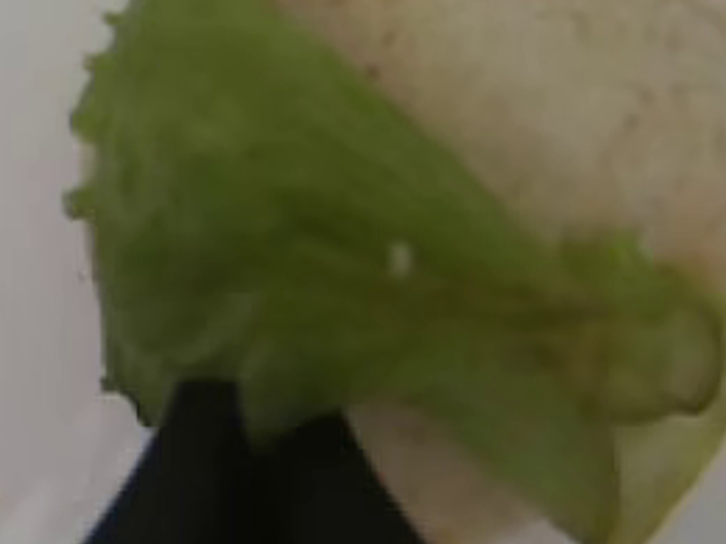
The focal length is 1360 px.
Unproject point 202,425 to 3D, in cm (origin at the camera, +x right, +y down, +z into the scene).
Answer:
(-1.3, 1.2, 10.9)

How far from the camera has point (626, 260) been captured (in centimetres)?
15.8

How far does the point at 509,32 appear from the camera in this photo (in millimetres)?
152

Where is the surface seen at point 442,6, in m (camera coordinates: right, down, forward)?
(0.009, -0.030, 0.152)

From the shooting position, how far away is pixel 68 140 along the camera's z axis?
0.176 metres

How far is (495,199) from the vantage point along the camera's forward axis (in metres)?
0.156

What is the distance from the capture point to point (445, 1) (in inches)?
5.98

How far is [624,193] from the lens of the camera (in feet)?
0.515

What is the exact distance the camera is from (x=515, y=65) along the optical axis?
0.502 ft

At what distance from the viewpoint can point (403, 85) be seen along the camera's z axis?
15.6 centimetres

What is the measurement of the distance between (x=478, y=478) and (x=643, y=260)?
0.038 metres

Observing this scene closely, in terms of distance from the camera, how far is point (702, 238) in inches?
6.22

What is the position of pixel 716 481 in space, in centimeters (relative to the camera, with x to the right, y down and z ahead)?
(4.5, 2.6, 18.2)

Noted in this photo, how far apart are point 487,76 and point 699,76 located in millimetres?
23
